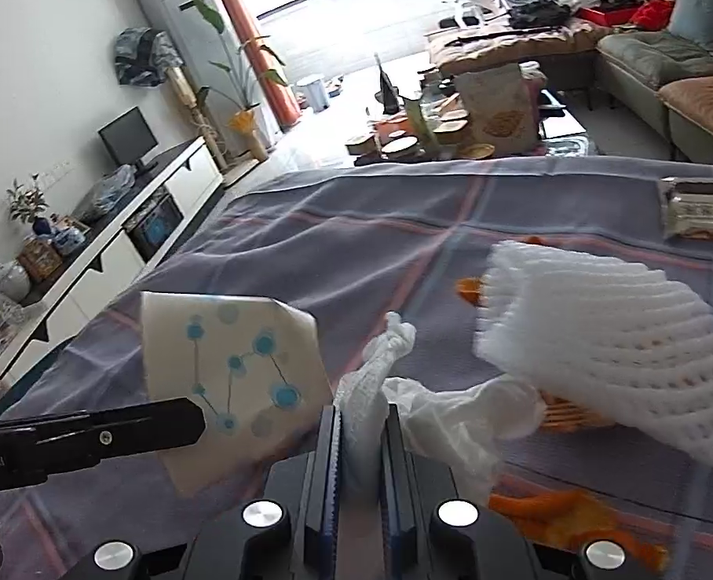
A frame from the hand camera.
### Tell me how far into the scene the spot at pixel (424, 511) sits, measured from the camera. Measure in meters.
About 0.080 m

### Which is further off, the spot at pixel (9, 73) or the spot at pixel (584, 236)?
The spot at pixel (9, 73)

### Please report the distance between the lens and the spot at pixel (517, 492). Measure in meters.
About 0.160 m

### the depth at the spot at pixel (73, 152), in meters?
About 2.241 m

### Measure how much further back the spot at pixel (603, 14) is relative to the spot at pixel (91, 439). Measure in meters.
About 1.737 m

